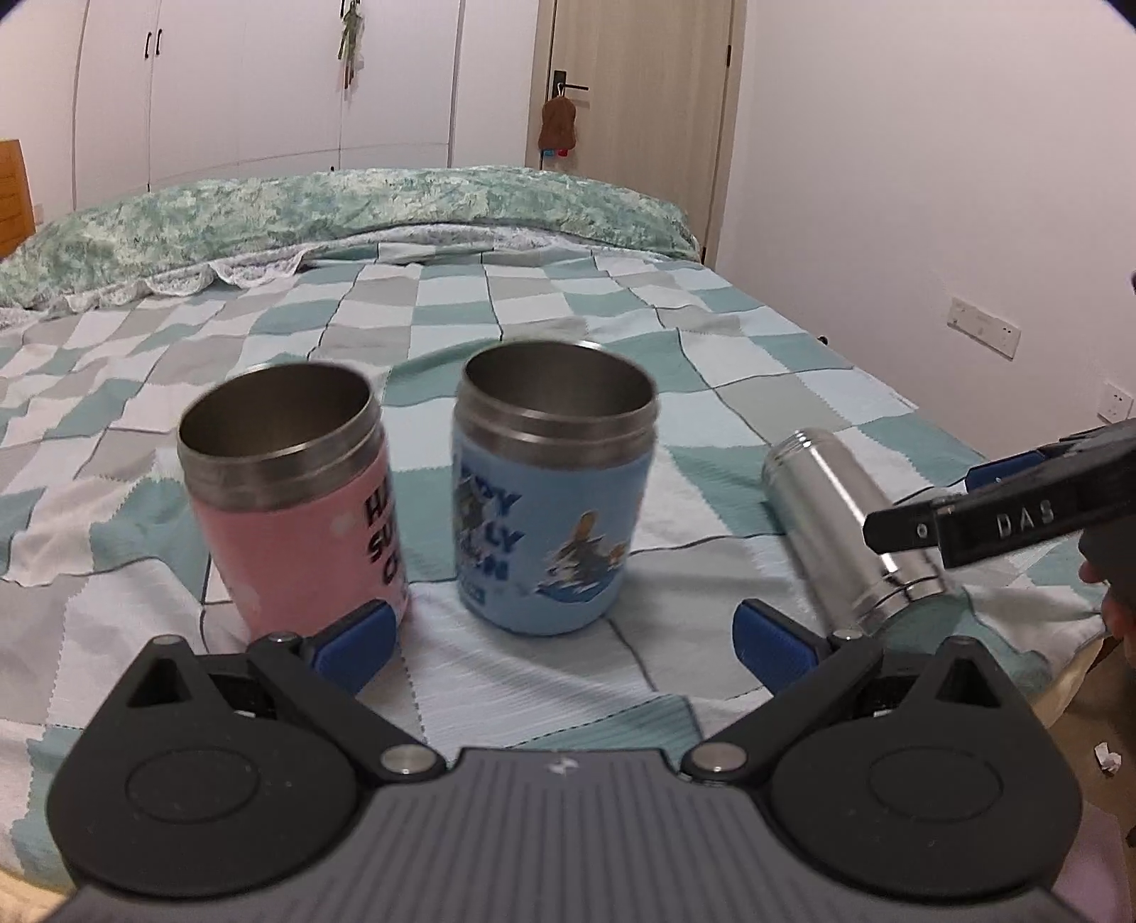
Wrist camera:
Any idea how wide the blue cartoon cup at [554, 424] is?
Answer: About 7.2 centimetres
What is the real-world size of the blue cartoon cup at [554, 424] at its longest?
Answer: About 12.7 centimetres
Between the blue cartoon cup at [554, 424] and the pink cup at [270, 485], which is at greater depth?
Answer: The blue cartoon cup
